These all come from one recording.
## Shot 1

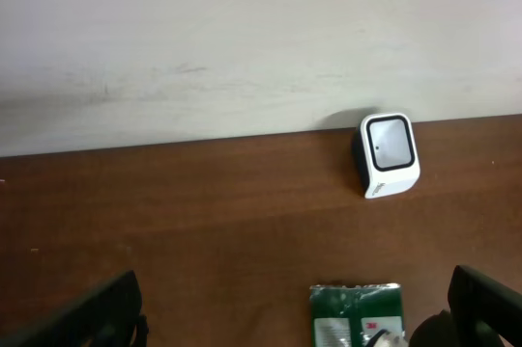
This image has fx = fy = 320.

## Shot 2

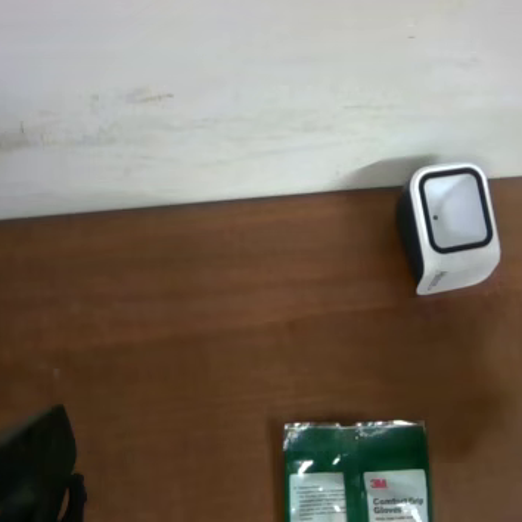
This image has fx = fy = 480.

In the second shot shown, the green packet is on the right.
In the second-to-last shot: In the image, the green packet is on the right.
